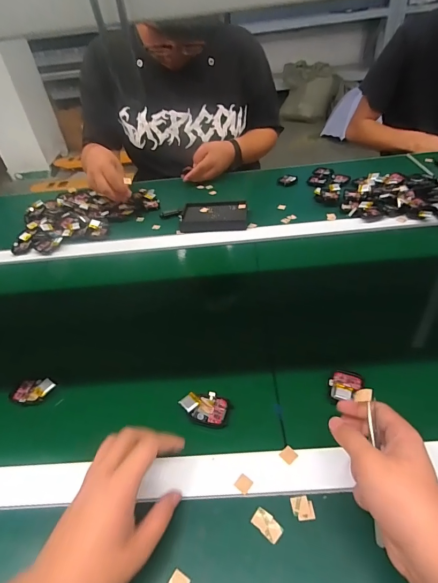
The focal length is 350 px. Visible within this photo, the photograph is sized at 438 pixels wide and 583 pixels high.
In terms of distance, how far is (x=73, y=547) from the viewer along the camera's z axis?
261 millimetres

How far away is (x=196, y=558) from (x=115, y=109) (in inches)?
38.87

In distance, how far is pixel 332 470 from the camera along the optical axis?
13.51 inches

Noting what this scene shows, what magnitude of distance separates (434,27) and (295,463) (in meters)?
1.21

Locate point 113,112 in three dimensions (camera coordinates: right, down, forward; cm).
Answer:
(-28.4, -48.2, 93.9)

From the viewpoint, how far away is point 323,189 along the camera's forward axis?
2.484ft

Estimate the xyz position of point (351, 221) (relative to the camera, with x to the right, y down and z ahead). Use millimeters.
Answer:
(261, -138, 690)

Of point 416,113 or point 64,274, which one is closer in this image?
point 64,274

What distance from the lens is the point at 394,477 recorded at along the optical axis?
261 millimetres

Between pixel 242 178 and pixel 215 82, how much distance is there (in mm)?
249

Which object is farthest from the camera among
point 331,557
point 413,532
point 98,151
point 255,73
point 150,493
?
point 255,73

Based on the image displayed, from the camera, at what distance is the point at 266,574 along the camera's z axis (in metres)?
0.29

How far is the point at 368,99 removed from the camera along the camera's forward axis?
113.4 cm

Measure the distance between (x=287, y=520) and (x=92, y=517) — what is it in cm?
17.1

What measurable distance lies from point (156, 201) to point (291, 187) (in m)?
0.32

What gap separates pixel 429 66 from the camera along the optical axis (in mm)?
1026

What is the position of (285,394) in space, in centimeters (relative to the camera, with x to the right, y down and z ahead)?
(7.9, 12.4, 42.0)

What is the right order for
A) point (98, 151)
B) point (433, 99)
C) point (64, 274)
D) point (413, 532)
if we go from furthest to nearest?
point (433, 99) → point (98, 151) → point (64, 274) → point (413, 532)

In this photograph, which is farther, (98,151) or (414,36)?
(414,36)

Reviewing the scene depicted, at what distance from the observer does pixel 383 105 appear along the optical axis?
1.12 meters

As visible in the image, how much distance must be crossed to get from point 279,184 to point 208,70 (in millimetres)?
335

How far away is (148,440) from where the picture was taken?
0.32 meters

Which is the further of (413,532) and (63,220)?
(63,220)
